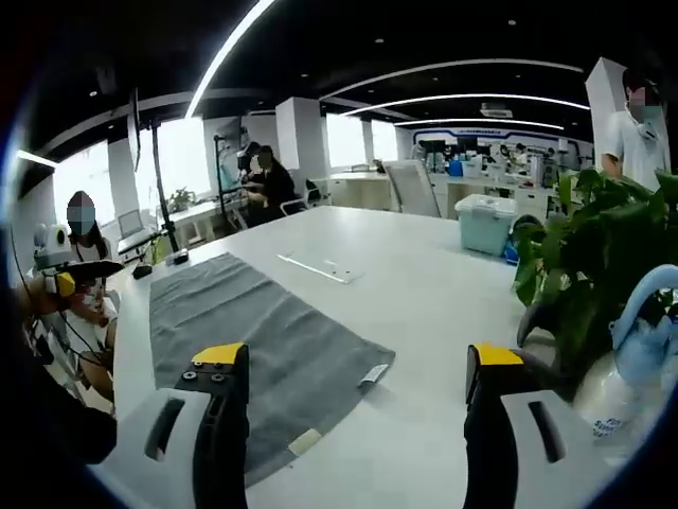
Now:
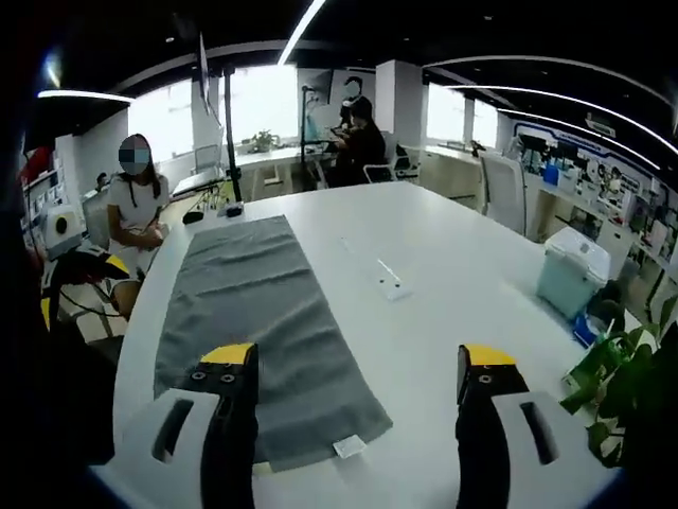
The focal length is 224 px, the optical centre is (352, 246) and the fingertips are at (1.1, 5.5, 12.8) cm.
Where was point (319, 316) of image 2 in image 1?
[295, 307]
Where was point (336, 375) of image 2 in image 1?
[331, 339]
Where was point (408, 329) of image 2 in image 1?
[371, 295]
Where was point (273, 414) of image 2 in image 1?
[284, 390]
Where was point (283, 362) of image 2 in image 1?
[280, 344]
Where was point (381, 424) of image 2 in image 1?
[387, 356]
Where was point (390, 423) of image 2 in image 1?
[393, 353]
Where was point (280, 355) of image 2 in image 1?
[274, 343]
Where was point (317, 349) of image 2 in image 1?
[304, 327]
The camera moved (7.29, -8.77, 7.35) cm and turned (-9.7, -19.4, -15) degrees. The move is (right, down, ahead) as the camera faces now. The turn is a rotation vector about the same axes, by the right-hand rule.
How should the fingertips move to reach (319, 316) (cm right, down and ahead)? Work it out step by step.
Same point in image 1: (295, 307)
Lens distortion: small
Corrected for the turn = (295, 307) rotated by (9.7, 19.4, 15) degrees = (364, 260)
Shift in y = 260 - 316 = -56 px
Pixels from centre = 260 - 246 = 14 px
Depth = (focal length · move down - pixels from centre · move ahead) / shift = (224 · (-8.77) - 14 · 7.35) / (-56) = (-1964.48 - 102.9) / (-56) = -2067.38 / (-56) = 36.9 cm
Right of the camera ≈ -5.7 cm
Down from the camera ≈ 12.1 cm
Offset = (right, down, depth) - fingertips = (-5.7, 12.1, 36.9) - (1.1, 5.5, 12.8) = (-6.8, 6.6, 24.1) cm
Is that point where the fingertips would close? no
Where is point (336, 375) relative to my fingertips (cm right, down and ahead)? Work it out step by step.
Same point in image 1: (331, 339)
Lens distortion: too large to triangulate
Depth ≈ 27.1 cm
Right of the camera ≈ -2.2 cm
Down from the camera ≈ 17.9 cm
Offset = (right, down, depth) - fingertips = (-2.2, 17.9, 27.1) - (1.1, 5.5, 12.8) = (-3.3, 12.4, 14.3) cm
Is that point where the fingertips would close? no
